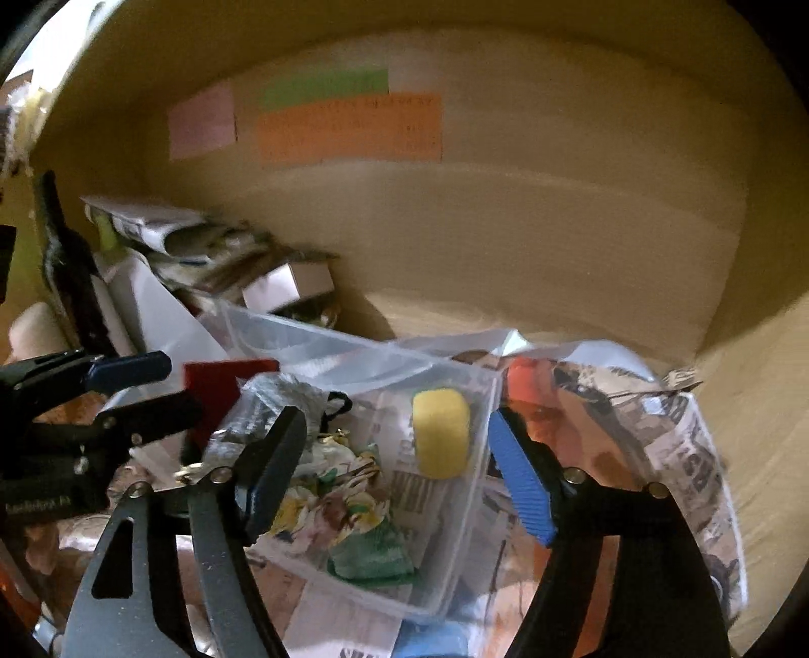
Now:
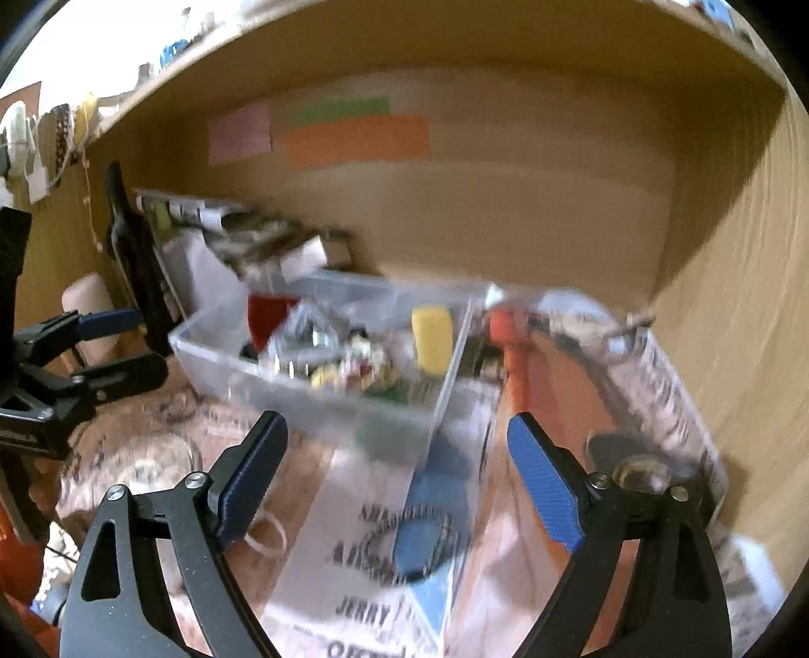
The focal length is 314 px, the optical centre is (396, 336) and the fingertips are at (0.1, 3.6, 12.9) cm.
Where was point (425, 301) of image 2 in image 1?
[429, 375]
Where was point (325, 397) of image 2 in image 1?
[283, 549]
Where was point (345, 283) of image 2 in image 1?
[322, 334]
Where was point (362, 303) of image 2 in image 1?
[345, 358]
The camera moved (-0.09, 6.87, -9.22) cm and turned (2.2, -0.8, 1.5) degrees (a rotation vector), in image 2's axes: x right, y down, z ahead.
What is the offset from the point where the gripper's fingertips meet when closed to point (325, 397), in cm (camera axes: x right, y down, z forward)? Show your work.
In image 1: (283, 549)
Lens distortion: too large to triangulate
Depth ~ 19.8 cm
Right of the camera ~ -4.6 cm
Down from the camera ~ 4.0 cm
Offset = (right, down, depth) - fingertips = (-4.6, 4.0, 19.8) - (0.1, 3.6, 12.9) = (-4.7, 0.4, 6.9) cm
Between the fingers? no
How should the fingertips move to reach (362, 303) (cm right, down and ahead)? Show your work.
In image 1: (345, 358)
Lens distortion: small
Corrected for the turn = (345, 358) rotated by (-2.2, 0.8, -1.5) degrees = (350, 371)
Disparity in y = 371 - 303 = 68 px
Pixels from centre = 371 - 336 = 35 px
Depth = (focal length * move down - pixels from centre * move ahead) / disparity = (314 * 6.87 - 35 * (-9.22)) / 68 = (2157.18 - (-322.7)) / 68 = 2479.88 / 68 = 36.5 cm
Right of the camera = (x - centre x) * depth / focal length = (362 - 396) * 36.5 / 314 = -4.0 cm
Down from the camera = (y - centre y) * depth / focal length = (303 - 336) * 36.5 / 314 = -3.8 cm
Offset = (right, down, depth) - fingertips = (-4.0, -3.8, 36.5) - (0.1, 3.6, 12.9) = (-4.1, -7.4, 23.6) cm
Between the fingers? no
